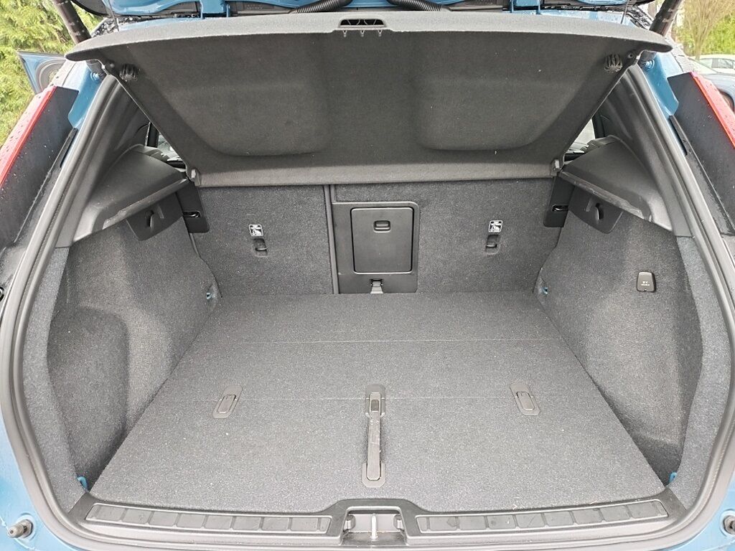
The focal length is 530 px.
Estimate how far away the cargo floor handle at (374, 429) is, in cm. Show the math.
Edge pixels: (375, 385), (373, 485)
Actual size ≈ 20.4 cm
Size in pixels = sqrt((375 - 373)^2 + (485 - 385)^2) = 100 px
Depth = focal length * actual size / size in pixels = 530 * 20.4 / 100 = 108.1 cm
